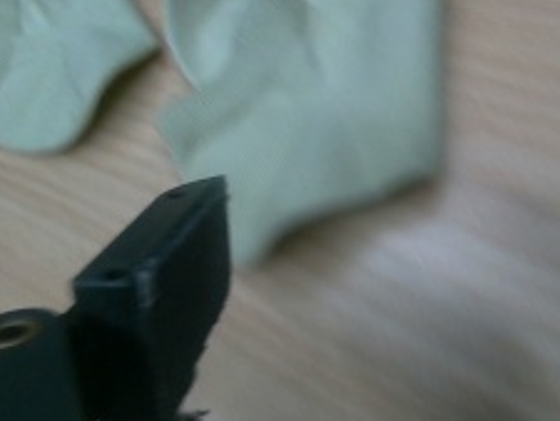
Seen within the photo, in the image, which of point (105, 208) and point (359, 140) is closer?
point (359, 140)

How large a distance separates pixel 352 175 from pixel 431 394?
0.058m

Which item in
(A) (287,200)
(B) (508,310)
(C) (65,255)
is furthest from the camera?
(C) (65,255)

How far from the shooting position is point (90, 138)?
18.8cm

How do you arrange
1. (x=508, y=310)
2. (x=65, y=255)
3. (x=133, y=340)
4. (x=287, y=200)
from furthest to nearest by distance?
1. (x=65, y=255)
2. (x=287, y=200)
3. (x=508, y=310)
4. (x=133, y=340)

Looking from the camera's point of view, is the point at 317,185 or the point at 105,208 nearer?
the point at 317,185

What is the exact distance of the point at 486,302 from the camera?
0.128 meters

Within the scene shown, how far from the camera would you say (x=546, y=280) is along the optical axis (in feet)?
0.416

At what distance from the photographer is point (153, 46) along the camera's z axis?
194 millimetres

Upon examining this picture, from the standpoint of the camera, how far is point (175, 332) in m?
0.077

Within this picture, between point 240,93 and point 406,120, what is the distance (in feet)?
0.179

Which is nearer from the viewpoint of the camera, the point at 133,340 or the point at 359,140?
the point at 133,340

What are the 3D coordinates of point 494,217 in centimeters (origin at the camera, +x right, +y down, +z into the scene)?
(5.7, 0.2, 13.8)

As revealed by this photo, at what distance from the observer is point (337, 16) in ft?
0.587

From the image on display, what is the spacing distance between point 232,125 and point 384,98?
47mm

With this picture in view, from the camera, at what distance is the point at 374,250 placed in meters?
0.143

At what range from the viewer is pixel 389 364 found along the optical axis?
12.8cm

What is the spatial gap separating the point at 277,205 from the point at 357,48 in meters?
0.059

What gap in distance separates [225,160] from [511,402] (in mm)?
100

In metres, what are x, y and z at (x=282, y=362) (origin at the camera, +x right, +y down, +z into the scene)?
(0.001, 0.037, 0.135)

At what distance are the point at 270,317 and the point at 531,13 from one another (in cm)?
12.8

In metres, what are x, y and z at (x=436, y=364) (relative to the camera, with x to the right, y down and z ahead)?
(0.037, 0.036, 0.125)

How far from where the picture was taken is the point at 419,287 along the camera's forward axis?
0.442 feet
